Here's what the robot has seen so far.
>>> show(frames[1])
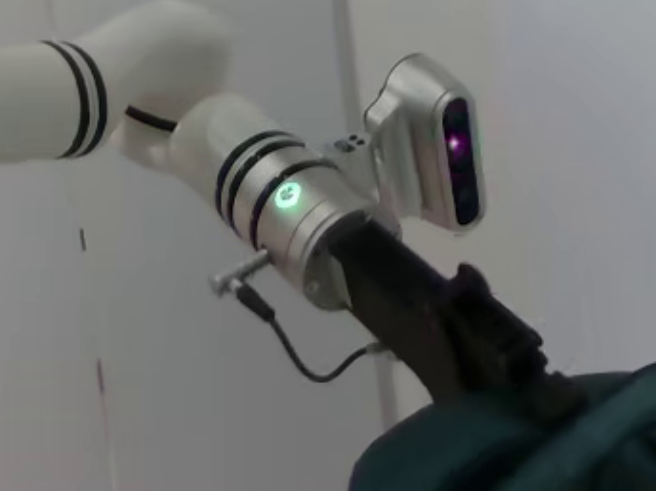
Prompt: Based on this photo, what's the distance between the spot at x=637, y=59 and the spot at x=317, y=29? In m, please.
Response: 0.74 m.

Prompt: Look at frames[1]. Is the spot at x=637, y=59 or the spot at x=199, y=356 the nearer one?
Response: The spot at x=637, y=59.

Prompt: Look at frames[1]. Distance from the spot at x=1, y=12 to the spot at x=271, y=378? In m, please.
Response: 0.59 m.

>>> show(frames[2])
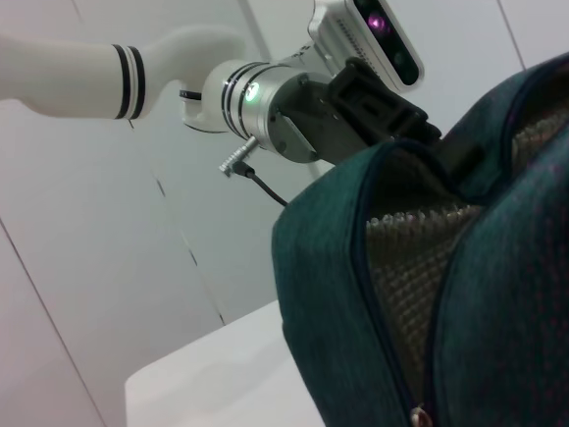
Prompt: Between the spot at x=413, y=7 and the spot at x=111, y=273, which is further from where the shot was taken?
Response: The spot at x=111, y=273.

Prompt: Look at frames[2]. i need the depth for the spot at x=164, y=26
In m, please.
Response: 1.46 m.

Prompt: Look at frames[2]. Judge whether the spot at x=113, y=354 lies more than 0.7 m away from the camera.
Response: Yes.

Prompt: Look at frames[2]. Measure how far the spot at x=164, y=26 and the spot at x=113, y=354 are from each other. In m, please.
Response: 0.82 m.

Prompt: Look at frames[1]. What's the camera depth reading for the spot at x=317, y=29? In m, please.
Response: 1.60 m.

